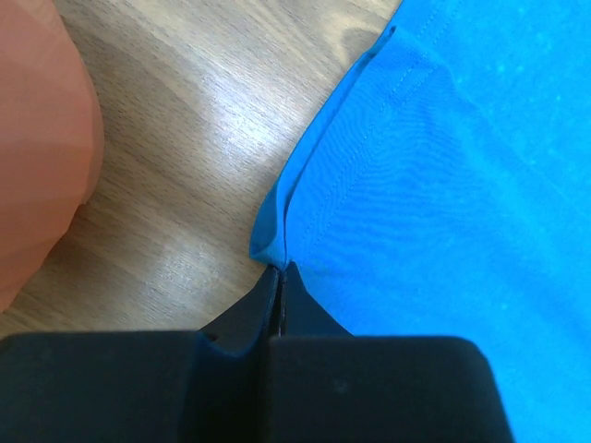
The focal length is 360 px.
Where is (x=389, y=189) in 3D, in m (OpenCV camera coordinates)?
(0.039, -0.015, 0.153)

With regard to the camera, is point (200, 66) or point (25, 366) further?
point (200, 66)

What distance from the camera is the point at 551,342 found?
17.0 cm

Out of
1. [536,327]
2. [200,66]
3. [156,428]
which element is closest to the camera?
[156,428]

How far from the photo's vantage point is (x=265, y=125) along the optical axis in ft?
0.489

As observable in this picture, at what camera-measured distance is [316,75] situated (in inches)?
5.84

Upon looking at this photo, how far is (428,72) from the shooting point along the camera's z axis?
0.489 ft

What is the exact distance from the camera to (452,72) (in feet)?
0.494

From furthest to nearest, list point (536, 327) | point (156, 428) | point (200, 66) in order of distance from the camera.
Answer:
point (536, 327) > point (200, 66) > point (156, 428)

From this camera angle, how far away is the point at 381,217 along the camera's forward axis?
6.08 inches

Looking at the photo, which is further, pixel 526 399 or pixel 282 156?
pixel 526 399

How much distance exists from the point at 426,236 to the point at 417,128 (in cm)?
4.6

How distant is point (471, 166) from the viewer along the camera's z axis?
15.4cm

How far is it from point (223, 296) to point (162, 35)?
0.109m

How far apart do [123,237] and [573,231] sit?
0.200m

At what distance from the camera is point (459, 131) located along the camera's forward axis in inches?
6.00

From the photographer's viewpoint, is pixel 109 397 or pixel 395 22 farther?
pixel 395 22

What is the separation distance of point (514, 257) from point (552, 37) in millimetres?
96

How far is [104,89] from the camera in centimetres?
14.2

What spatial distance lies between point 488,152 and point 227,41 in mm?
119

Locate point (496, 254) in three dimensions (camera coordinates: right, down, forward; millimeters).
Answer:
(89, 13, 161)

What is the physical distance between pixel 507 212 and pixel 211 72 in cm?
14.0

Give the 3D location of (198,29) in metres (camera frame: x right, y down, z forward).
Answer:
(-0.040, -0.078, 0.143)
